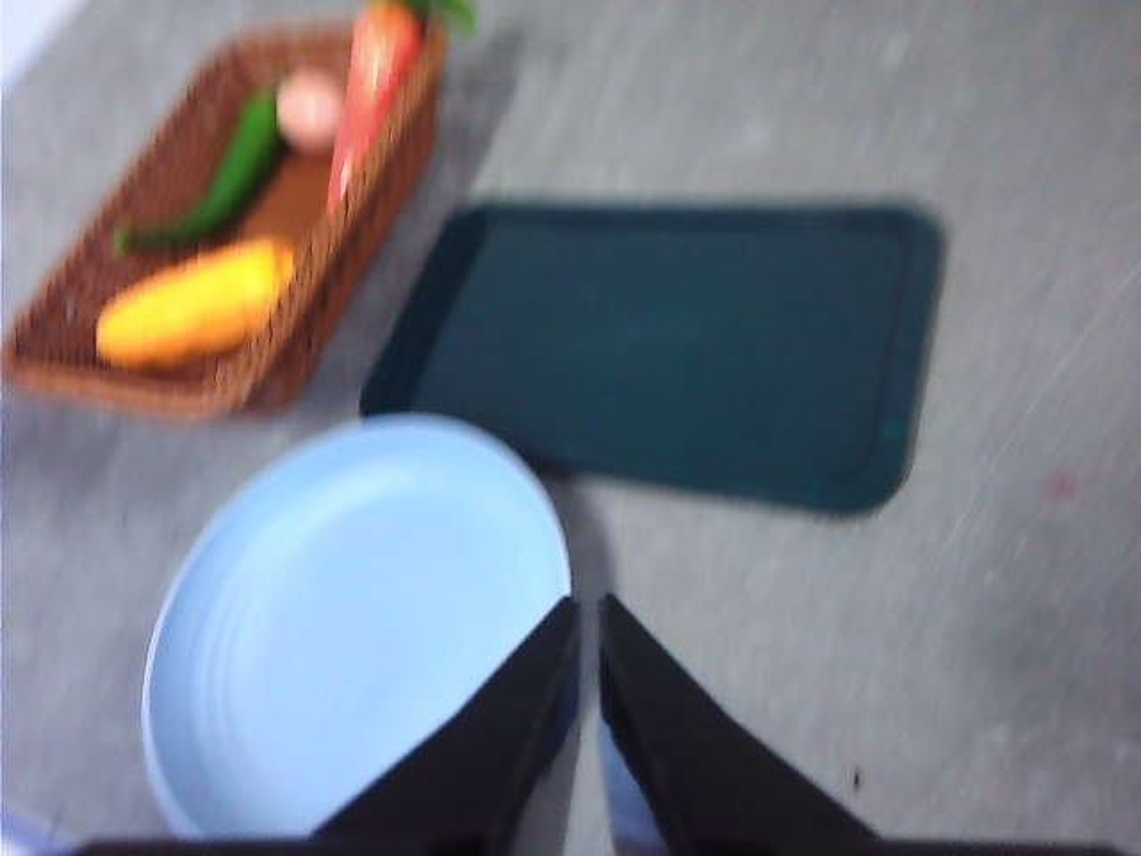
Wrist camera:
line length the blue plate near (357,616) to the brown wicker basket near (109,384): 0.174 m.
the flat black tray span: 0.266 m.
